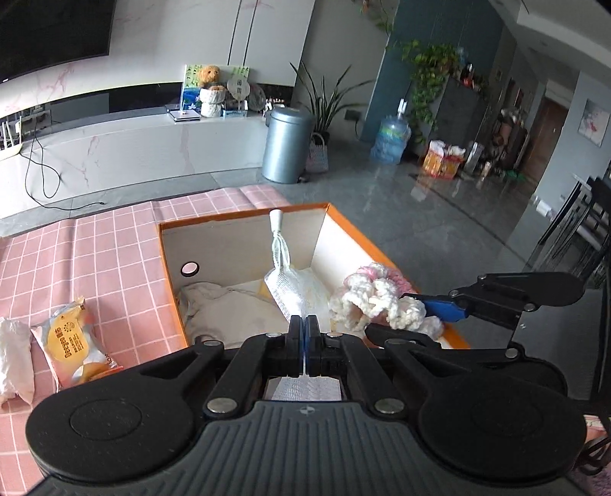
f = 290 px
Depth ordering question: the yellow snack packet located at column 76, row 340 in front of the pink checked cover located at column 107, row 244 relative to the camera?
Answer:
Yep
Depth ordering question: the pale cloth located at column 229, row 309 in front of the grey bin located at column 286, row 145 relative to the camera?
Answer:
Yep
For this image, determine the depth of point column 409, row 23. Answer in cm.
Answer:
166.6 centimetres
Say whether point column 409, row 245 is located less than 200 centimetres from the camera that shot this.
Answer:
Yep
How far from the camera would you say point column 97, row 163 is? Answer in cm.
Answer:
106.2 centimetres
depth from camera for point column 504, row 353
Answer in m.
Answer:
0.114 metres
